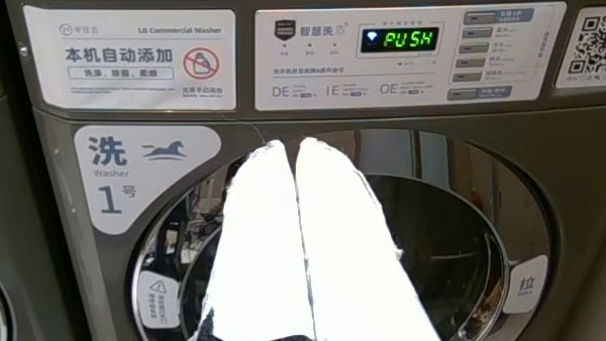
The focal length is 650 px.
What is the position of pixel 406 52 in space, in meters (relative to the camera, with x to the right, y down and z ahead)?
(0.092, -0.107, 0.613)

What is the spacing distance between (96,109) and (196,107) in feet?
0.32

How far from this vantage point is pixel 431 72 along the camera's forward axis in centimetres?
63.0

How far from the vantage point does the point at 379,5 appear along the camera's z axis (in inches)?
22.79

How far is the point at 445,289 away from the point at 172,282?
354 millimetres

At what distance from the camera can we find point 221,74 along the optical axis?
60.7cm

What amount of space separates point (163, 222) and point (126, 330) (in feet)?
0.67

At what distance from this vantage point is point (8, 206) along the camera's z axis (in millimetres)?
725

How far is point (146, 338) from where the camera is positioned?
0.84m

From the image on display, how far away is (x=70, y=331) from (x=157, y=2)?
543 mm

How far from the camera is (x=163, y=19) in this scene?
56.9 cm

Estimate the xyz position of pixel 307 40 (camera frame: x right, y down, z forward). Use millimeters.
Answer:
(2, -116, 593)

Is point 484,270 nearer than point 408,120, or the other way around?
point 408,120

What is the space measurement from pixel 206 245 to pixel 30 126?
0.24m

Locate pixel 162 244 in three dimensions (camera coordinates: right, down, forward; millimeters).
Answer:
(-163, 85, 744)

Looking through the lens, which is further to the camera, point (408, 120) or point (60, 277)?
point (60, 277)

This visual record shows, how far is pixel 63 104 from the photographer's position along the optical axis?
620mm

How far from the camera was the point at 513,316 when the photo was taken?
0.90m

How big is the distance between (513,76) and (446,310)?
37.4 centimetres

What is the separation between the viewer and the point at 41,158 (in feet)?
2.43
